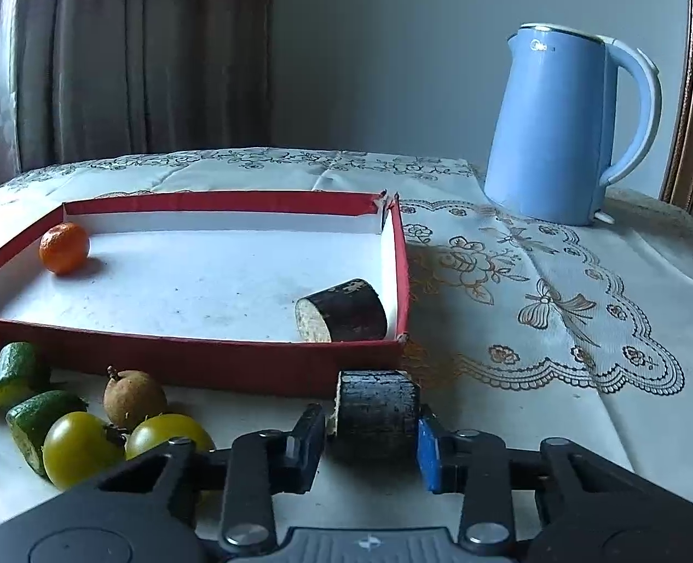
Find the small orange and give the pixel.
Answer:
64,248
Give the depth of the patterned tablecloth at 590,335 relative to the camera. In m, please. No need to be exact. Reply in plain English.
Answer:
Looks like 0.23 meters.
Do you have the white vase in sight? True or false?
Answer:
False.
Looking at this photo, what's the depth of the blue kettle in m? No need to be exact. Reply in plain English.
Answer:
About 0.38 meters.
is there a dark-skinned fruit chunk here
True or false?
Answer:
True.
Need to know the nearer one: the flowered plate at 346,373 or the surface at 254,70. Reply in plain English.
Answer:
I can't see the flowered plate here.
